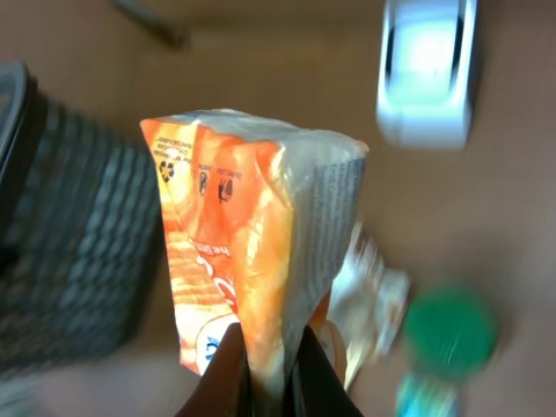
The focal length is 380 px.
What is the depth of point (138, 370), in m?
0.623
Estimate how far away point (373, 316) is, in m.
0.356
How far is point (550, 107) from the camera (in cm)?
35.3
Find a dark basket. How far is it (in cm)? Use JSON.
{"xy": [44, 189], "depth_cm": 46.0}
